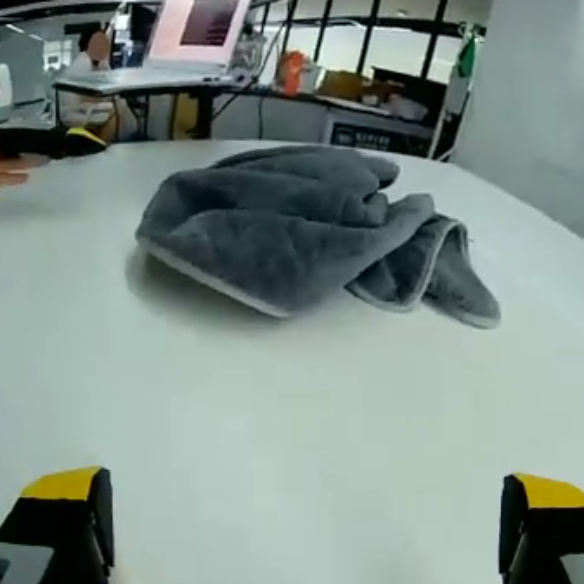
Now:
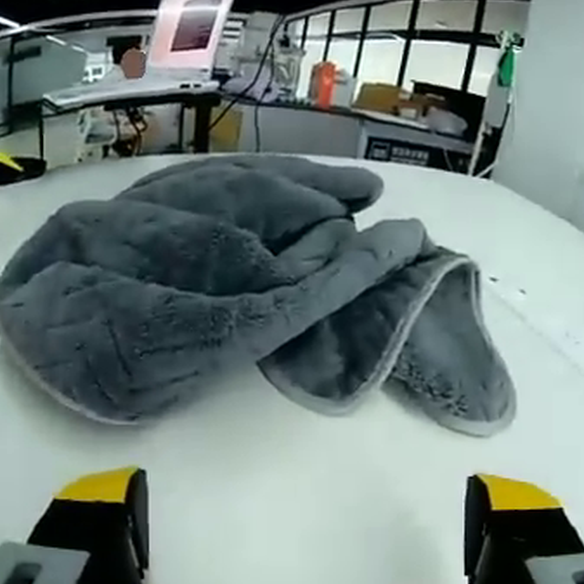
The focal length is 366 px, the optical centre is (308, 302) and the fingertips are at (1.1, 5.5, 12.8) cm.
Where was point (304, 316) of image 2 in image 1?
[383, 248]
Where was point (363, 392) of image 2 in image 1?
[412, 298]
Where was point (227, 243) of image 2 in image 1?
[349, 200]
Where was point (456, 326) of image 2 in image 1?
[457, 265]
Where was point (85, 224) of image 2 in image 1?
[225, 184]
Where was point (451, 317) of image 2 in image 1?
[453, 260]
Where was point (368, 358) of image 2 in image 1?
[413, 278]
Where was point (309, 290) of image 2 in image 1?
[387, 232]
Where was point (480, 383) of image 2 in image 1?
[479, 295]
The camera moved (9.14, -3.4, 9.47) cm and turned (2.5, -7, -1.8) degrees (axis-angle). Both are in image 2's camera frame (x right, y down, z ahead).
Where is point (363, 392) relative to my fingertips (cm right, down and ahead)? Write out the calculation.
Same point in image 1: (412, 298)
Lens distortion: small
With the camera's turn undone = (412, 298) rotated by (-2.5, 7, 1.8) degrees = (462, 318)
Disparity in x = 462 − 363 = 99 px
Pixels from centre = 462 − 308 = 154 px
Depth = (focal length × move right − pixels from centre × move ahead) / disparity = (366 × 9.14 − 154 × 9.47) / 99 = (3345.24 − 1458.38) / 99 = 1886.86 / 99 = 19.1 cm
Right of the camera ≈ 2.9 cm
Down from the camera ≈ 4.9 cm
Offset = (right, down, depth) − fingertips = (2.9, 4.9, 19.1) − (1.1, 5.5, 12.8) = (1.8, -0.6, 6.3) cm
Between the fingers? no
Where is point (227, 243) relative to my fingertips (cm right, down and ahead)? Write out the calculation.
Same point in image 1: (349, 200)
Lens distortion: small
With the camera's turn undone = (349, 200) rotated by (-2.5, 7, 1.8) degrees = (397, 217)
Disparity in x = 397 − 227 = 170 px
Pixels from centre = 397 − 308 = 89 px
Depth = (focal length × move right − pixels from centre × move ahead) / disparity = (366 × 9.14 − 89 × 9.47) / 170 = (3345.24 − 842.83) / 170 = 2502.41 / 170 = 14.7 cm
Right of the camera = (x − centre x) × depth / focal length = (227 − 308) × 14.7 / 366 = -3.3 cm
Down from the camera = (y − centre y) × depth / focal length = (243 − 302) × 14.7 / 366 = -2.4 cm
Offset = (right, down, depth) − fingertips = (-3.3, -2.4, 14.7) − (1.1, 5.5, 12.8) = (-4.4, -7.9, 1.9) cm
Between the fingers? no
